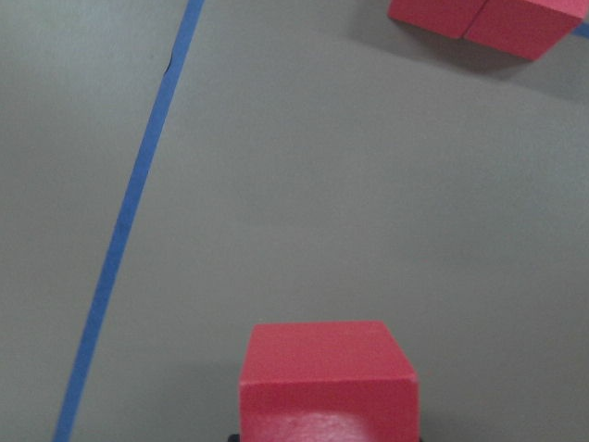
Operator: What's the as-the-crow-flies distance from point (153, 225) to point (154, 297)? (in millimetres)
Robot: roughly 45 millimetres
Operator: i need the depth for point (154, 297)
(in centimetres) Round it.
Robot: roughly 27 centimetres
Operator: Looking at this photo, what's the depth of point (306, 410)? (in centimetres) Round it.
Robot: roughly 12 centimetres
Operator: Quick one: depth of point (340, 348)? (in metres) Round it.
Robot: roughly 0.15 metres
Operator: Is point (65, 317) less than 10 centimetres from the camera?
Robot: no
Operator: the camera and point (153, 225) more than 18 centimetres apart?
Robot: yes
